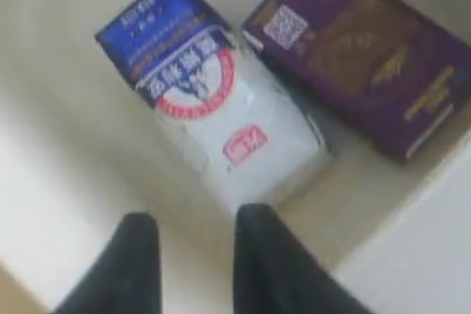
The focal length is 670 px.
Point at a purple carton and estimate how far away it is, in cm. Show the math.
Position in the image: (389, 70)
Endpoints: (325, 104), (402, 1)
Span in the image = √((402 − 325)² + (104 − 1)²) = 129 px
Real span ≈ 5.1 cm
Distance = focal length × real span ÷ span in the image = 670 × 5.1 ÷ 129 = 26.5 cm
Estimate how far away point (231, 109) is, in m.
0.27
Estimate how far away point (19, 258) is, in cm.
18.5
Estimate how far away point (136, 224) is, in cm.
12.0
